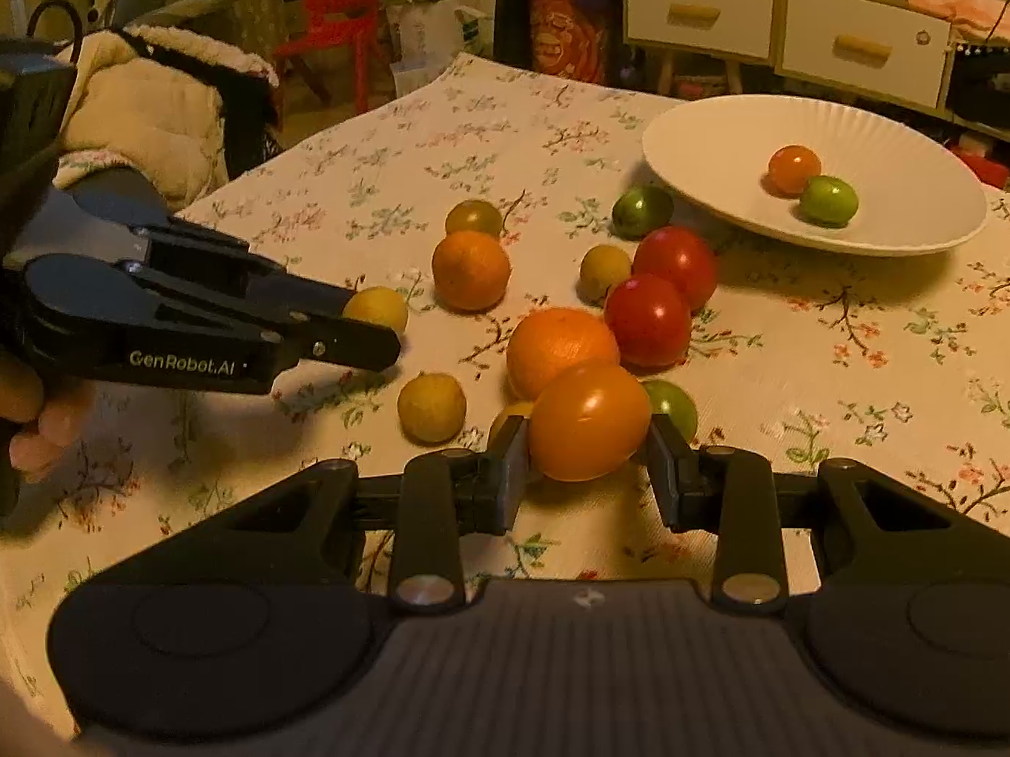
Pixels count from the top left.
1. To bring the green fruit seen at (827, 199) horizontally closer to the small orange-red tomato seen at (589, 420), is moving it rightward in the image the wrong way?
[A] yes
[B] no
A
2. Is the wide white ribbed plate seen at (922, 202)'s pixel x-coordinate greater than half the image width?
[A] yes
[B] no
A
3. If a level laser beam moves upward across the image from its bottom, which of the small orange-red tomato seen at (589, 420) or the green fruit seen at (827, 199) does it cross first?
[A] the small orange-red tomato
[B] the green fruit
A
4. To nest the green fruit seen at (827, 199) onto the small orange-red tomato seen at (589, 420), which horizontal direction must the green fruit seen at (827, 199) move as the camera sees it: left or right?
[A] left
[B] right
A
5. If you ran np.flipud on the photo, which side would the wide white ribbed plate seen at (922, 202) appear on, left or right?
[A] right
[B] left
A
